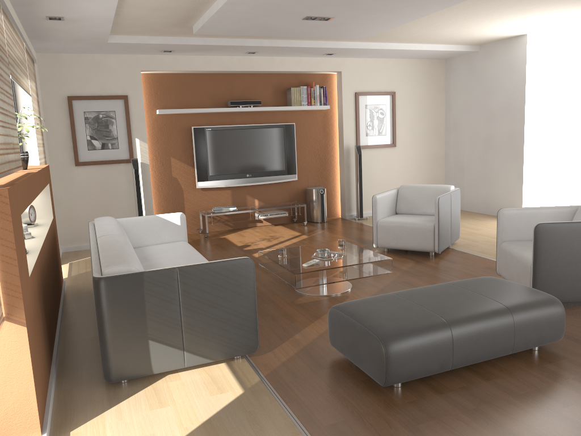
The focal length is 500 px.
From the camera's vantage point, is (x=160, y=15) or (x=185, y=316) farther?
(x=160, y=15)

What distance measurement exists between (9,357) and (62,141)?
4.80 m

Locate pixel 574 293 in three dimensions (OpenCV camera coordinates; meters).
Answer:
(2.09, 0.56, 3.70)

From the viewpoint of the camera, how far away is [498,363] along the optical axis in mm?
2941

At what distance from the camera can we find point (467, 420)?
7.80 feet

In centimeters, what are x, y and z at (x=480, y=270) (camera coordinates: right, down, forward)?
(183, 51, 485)

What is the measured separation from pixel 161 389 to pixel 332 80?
6.23m

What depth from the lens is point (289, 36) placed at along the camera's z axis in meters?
5.90

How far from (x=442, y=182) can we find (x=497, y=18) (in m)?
3.41

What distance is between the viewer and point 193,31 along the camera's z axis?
549 cm

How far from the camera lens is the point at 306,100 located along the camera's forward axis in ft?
25.3

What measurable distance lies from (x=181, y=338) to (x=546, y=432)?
6.29ft

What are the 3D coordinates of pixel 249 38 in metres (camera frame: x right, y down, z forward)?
(-0.52, -2.26, 6.34)

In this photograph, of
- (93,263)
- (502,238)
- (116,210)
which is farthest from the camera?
(116,210)

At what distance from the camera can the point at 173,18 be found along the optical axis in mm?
5100

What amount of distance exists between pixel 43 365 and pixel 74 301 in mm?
1905

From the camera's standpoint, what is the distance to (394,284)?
14.9 ft

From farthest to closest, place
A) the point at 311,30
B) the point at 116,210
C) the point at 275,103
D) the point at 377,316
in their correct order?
the point at 275,103, the point at 116,210, the point at 311,30, the point at 377,316

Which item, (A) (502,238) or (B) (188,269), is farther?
(A) (502,238)

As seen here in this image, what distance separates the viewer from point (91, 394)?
2790 millimetres

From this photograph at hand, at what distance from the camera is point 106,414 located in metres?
2.58

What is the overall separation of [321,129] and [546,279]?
492 centimetres
